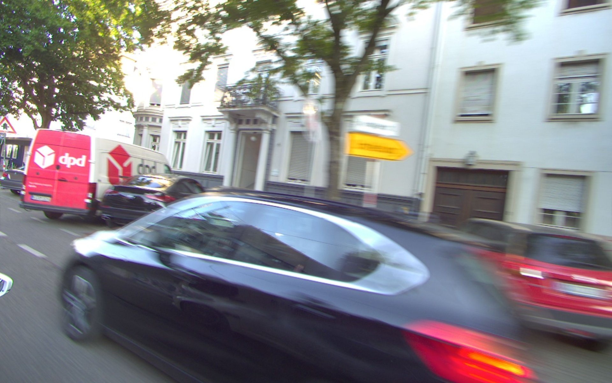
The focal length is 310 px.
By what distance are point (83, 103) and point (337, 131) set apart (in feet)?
65.3

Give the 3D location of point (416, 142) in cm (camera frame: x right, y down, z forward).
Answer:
(382, -194, 1102)

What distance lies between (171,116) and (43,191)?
10739 mm

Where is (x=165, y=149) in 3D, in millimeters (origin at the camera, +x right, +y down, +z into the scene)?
(-8417, -2884, 18666)

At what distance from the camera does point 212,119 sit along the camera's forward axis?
1655 centimetres

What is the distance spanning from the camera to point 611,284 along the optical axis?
387 cm

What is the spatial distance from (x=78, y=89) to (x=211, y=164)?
6.95m

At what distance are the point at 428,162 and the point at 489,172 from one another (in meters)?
1.85

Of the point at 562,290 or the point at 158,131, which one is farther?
the point at 158,131

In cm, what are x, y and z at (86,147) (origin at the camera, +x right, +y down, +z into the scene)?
(-597, -137, 851)

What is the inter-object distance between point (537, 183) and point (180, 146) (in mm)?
17418

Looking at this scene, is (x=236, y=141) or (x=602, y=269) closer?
(x=602, y=269)

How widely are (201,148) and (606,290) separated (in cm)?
1651

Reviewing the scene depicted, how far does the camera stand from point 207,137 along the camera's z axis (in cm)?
1704

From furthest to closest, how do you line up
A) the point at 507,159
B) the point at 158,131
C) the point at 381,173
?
the point at 158,131
the point at 381,173
the point at 507,159

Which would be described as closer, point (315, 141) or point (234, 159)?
point (315, 141)

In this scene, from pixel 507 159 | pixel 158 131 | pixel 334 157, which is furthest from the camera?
pixel 158 131

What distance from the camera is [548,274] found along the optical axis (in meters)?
3.95

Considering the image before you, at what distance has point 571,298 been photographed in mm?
3910

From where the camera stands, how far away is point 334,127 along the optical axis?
261 inches

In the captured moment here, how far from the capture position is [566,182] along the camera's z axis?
8906 mm

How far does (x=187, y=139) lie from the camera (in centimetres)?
1755

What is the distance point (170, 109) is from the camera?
18683mm
